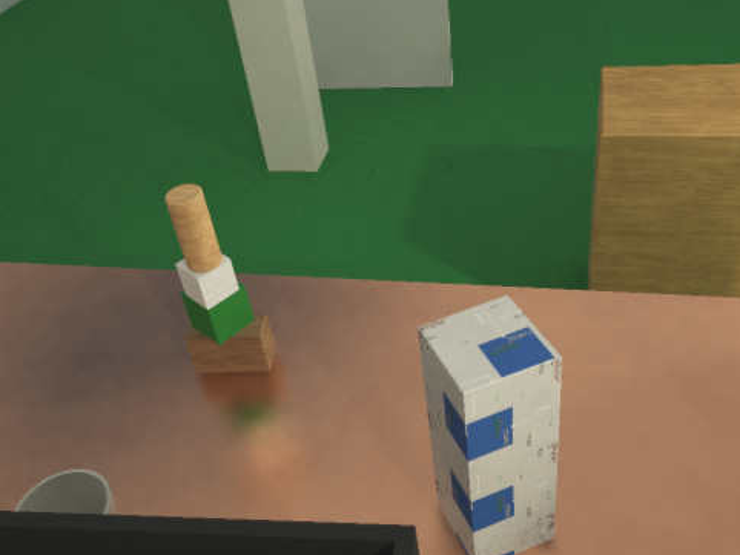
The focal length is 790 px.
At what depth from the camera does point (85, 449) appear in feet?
2.368

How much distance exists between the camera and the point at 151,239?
2.188m

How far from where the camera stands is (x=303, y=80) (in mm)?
2201

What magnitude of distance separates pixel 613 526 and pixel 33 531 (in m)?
0.413

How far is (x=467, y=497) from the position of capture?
1.753 feet

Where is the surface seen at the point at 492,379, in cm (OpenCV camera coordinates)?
(7.2, 6.1, 46.9)

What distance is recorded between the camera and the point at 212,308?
0.715 m

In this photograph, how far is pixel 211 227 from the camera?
68.0 centimetres

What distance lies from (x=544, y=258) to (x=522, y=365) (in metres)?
1.479

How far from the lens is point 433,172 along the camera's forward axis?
7.481 ft

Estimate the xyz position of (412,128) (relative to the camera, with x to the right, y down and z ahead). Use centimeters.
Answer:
(13.3, -47.4, 250.2)

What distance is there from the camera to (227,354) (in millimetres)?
762

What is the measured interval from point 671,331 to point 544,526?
0.867 ft
